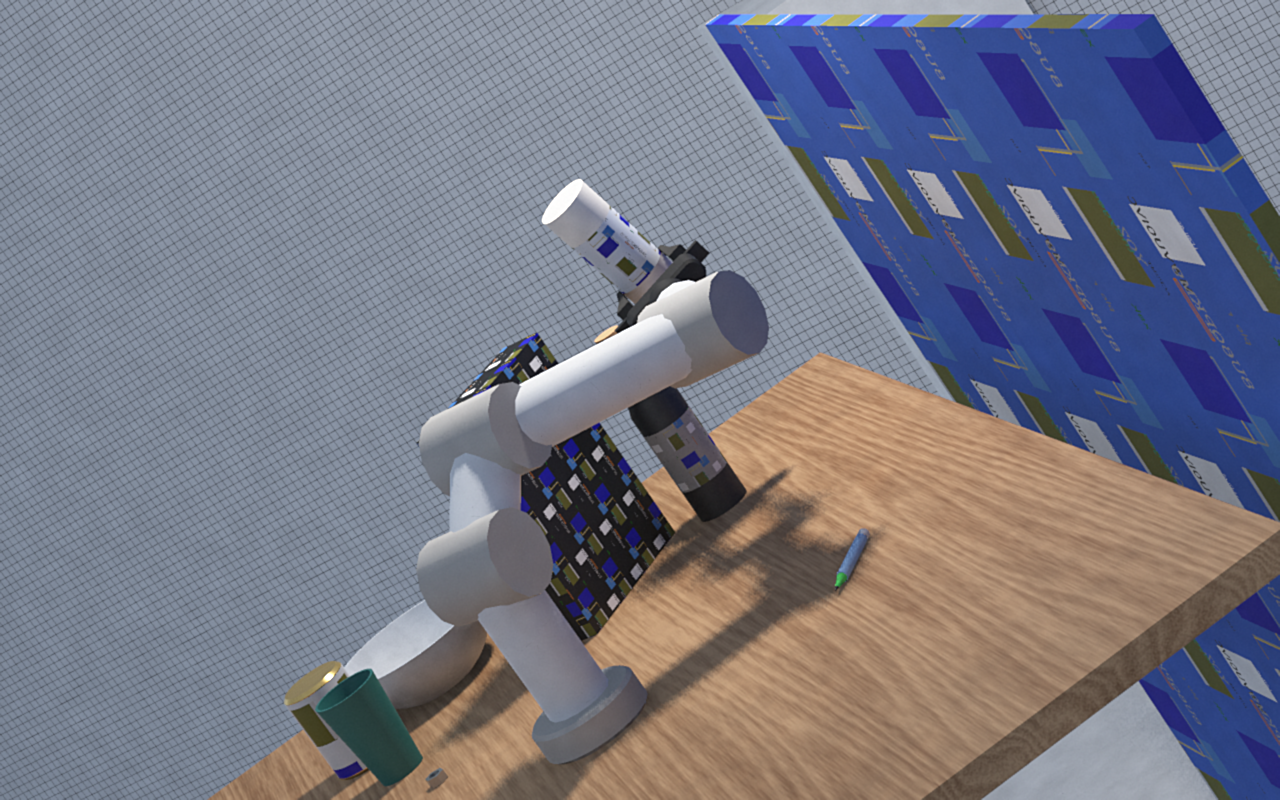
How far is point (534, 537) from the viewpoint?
9.951 ft

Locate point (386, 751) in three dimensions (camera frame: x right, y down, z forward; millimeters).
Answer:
(-262, 363, 3308)

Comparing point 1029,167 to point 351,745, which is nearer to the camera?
point 1029,167

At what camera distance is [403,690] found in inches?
136.05

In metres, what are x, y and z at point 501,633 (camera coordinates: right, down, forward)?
(-0.131, 0.221, 3.026)

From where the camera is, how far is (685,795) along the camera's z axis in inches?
109.72

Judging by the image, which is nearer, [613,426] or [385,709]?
[385,709]

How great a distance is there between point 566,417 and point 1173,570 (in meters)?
0.72

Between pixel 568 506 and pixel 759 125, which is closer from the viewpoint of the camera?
pixel 568 506

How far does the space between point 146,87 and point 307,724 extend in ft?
9.32

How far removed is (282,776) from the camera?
141.67 inches

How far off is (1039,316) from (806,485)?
31.7 centimetres

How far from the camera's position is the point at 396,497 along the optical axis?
6279mm

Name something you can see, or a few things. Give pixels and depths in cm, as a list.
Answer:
- marker (852,557): 304.7 cm
- bowl (428,666): 344.4 cm

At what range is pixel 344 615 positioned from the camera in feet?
21.18

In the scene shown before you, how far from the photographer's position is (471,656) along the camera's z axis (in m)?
3.48

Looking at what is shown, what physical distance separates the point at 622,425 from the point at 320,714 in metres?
2.75

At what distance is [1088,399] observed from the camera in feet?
10.74
